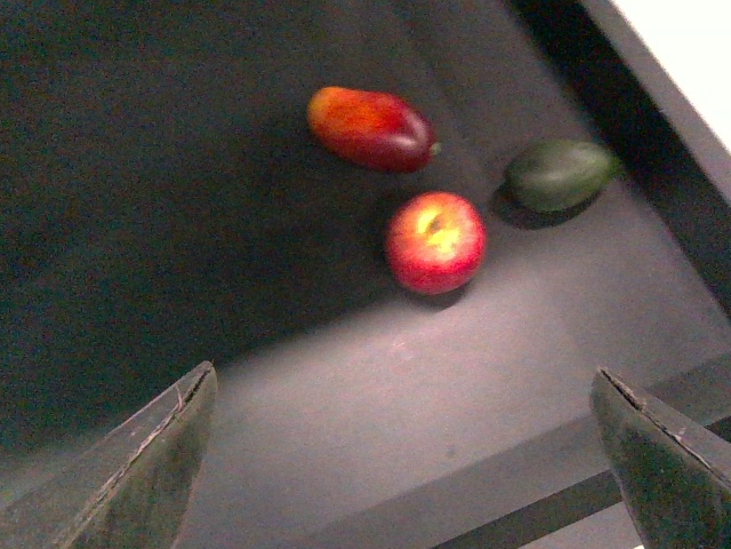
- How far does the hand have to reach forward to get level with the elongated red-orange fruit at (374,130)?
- 33.3 centimetres along the approach axis.
